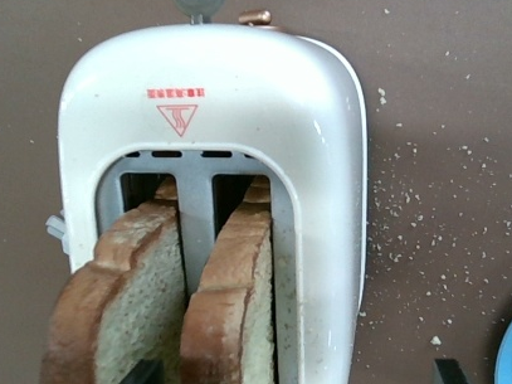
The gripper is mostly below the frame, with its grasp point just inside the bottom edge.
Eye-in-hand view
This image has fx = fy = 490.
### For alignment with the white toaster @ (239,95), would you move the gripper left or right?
left

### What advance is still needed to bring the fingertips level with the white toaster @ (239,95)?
0.038m

